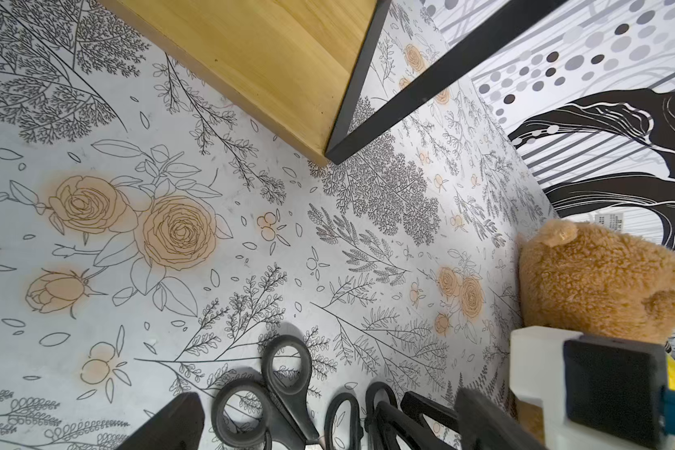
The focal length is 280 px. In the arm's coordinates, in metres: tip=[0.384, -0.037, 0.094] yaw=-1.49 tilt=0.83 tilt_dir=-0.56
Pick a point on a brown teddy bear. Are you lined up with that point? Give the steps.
Brown teddy bear: pixel (602, 282)
Where the gripper would land, going straight down: (246, 358)
Offset right in the image ≈ 0.322 m
Offset up in the image ≈ 0.045 m
Image right, in the arm's axes = (cos(yaw), sin(yaw)) = (cos(-1.49), sin(-1.49)) = (0.081, -0.997)
Image up, in the arm's axes = (-sin(yaw), cos(yaw)) = (0.997, 0.081)
Move = offset right · image right + offset up · image up = 0.322 · (0.081, -0.997) + 0.045 · (0.997, 0.081) = (0.071, -0.317) m
Goal = tip + move = (0.384, -0.037) + (0.071, -0.317) = (0.455, -0.354) m
Distance to move = √(0.071² + (-0.317)²) = 0.325 m
Lined up (within 0.02 m)? 0.325 ≥ 0.02, so no
